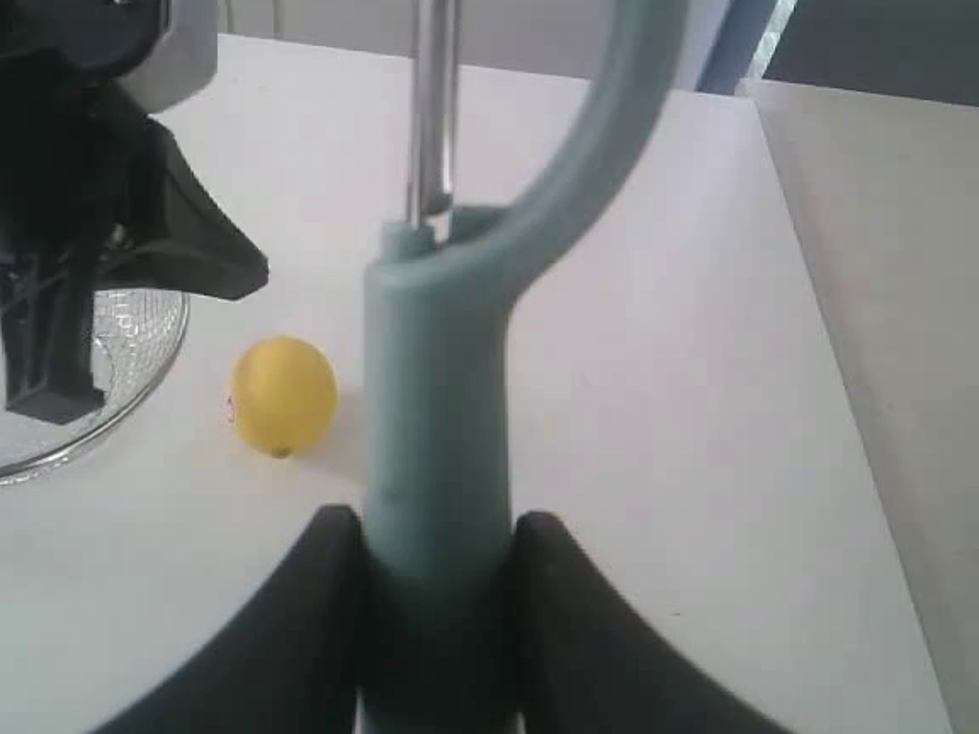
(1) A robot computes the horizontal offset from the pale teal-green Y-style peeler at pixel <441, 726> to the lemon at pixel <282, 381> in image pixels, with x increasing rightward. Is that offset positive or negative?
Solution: negative
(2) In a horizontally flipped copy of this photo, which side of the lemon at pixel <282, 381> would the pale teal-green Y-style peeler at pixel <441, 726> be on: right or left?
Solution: left
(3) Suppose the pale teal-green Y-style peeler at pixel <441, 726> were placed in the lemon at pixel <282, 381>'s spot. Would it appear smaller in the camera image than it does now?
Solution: yes
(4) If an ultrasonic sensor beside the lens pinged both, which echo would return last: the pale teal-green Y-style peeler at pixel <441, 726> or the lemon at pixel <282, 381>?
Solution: the lemon
